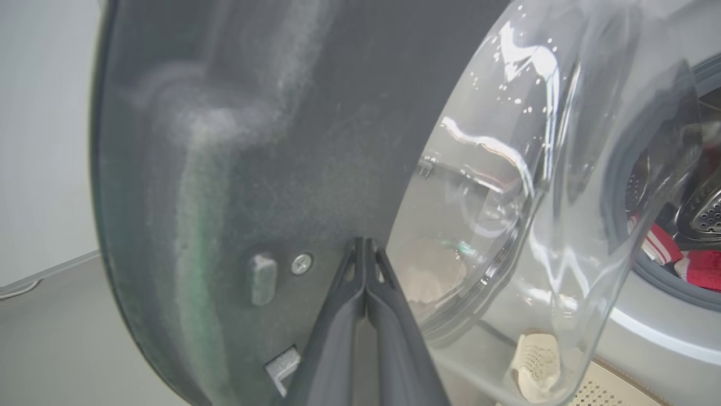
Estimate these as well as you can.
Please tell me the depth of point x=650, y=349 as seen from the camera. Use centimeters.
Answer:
About 41.8 centimeters.
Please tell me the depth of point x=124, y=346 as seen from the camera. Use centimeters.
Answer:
About 53.7 centimeters.
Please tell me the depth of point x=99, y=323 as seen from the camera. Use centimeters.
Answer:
About 56.9 centimeters.
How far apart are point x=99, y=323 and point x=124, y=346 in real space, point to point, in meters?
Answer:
About 0.096 meters.
